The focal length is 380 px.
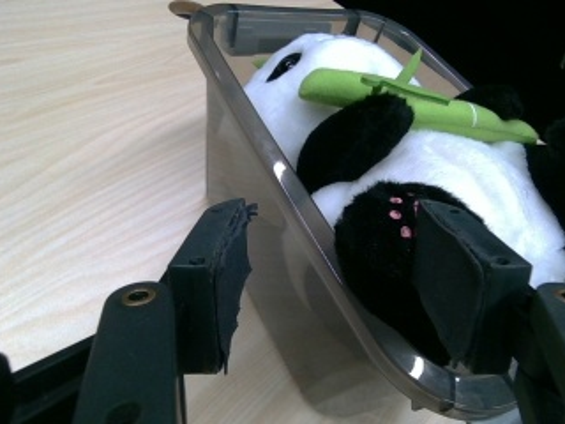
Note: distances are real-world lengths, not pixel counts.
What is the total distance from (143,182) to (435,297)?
10.04 inches

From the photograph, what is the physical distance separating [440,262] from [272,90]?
0.15 m

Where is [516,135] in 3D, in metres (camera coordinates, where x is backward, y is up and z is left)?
(-0.179, 0.037, -0.113)

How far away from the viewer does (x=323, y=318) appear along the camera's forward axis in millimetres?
178

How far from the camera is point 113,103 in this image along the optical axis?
340mm

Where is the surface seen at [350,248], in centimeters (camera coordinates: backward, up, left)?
(-12.6, -1.2, -2.3)

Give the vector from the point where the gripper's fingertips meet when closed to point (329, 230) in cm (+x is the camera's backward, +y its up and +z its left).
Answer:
(-3.7, 0.0, -0.4)

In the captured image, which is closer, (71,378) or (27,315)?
(71,378)

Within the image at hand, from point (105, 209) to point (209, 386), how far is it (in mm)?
141

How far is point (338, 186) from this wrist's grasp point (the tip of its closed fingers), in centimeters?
5.8

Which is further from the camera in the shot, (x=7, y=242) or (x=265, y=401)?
(x=7, y=242)

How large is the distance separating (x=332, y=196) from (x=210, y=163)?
0.417 feet

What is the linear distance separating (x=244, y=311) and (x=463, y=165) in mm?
160

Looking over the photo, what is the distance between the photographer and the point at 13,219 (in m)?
0.25

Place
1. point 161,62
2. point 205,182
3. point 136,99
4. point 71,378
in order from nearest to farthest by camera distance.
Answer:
point 71,378 → point 205,182 → point 136,99 → point 161,62

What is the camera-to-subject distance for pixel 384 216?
0.13 m

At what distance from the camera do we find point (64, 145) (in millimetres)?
299

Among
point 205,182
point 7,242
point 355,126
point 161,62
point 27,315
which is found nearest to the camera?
point 355,126

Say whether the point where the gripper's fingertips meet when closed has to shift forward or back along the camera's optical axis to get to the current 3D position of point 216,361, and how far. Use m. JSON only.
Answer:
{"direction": "back", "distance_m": 0.038}

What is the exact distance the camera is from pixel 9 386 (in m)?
0.06

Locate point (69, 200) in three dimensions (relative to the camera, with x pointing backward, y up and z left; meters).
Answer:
(-0.270, 0.008, 0.146)

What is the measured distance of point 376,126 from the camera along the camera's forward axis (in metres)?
0.16

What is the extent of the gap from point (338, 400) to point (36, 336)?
0.563 feet

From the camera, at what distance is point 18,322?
216mm

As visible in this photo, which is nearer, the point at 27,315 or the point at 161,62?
the point at 27,315

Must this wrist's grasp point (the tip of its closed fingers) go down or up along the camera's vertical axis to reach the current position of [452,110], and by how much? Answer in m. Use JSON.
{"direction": "up", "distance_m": 0.054}

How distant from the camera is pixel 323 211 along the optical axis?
0.16m
